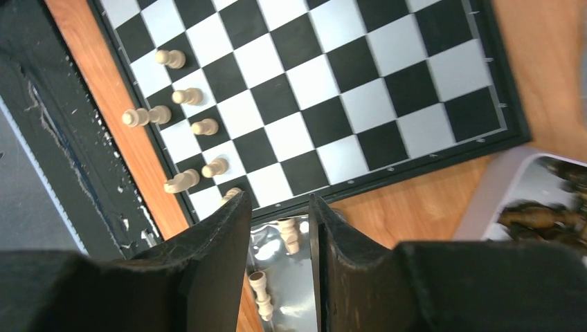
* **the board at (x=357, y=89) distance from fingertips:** 13.7 cm.
